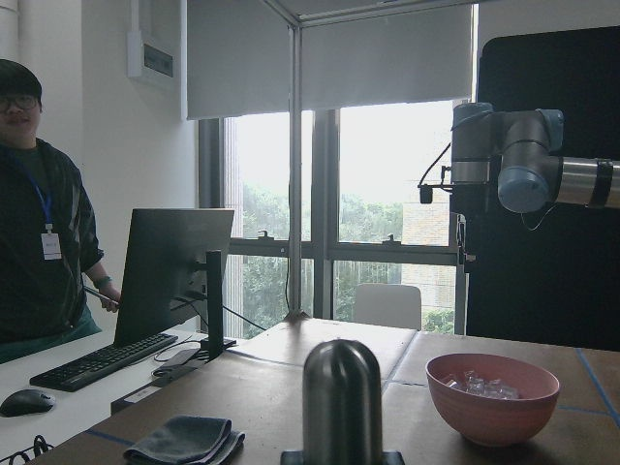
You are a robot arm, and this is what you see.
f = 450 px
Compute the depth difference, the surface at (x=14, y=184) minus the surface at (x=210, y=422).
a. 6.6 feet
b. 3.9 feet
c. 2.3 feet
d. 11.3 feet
c
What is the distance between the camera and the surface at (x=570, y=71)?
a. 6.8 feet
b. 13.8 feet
a
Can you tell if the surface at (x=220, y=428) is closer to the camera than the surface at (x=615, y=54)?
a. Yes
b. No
a
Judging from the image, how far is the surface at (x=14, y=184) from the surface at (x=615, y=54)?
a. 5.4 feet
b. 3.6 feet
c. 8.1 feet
c
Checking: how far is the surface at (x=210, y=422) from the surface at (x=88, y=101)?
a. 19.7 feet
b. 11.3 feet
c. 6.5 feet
c
